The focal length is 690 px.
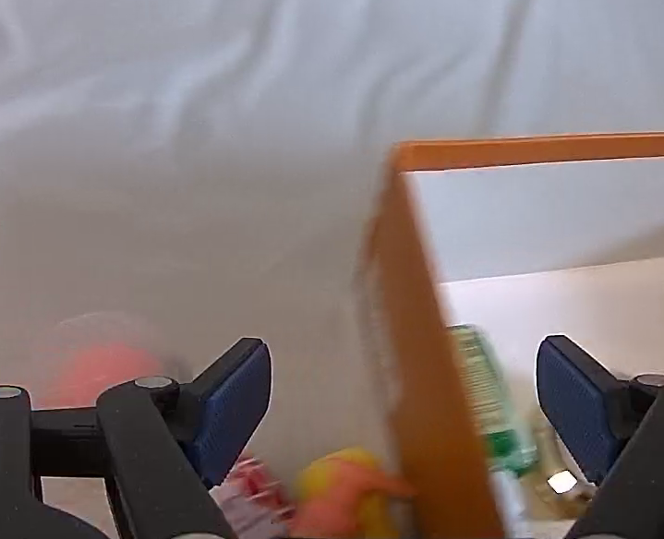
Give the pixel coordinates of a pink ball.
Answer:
(101, 370)

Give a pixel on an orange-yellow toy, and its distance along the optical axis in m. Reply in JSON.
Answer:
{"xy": [350, 495], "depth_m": 0.261}

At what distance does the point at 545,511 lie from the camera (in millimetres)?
288

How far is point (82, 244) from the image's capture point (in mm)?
366

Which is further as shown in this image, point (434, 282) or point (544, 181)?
point (544, 181)

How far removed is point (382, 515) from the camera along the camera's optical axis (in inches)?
10.50

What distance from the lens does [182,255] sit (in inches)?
14.52

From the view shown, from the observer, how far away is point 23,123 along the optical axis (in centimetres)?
41.0

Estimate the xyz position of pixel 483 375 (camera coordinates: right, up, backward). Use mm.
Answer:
(67, -48, -300)

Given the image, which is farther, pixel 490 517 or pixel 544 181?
pixel 544 181

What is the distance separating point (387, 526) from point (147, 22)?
1.282 ft

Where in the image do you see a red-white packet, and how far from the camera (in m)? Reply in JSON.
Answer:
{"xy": [253, 495], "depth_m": 0.284}

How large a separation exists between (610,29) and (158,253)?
42.9cm

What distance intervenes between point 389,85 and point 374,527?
0.305 meters

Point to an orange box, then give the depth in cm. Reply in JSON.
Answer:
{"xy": [632, 149], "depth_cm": 29.1}

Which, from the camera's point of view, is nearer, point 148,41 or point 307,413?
point 307,413

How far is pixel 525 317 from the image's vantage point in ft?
1.192

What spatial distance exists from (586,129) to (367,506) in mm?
323

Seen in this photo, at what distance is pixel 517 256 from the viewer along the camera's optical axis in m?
0.360

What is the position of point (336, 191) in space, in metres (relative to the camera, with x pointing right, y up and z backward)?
(0.003, 0.046, -0.404)

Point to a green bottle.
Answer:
(479, 384)

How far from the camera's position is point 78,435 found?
9.4 centimetres
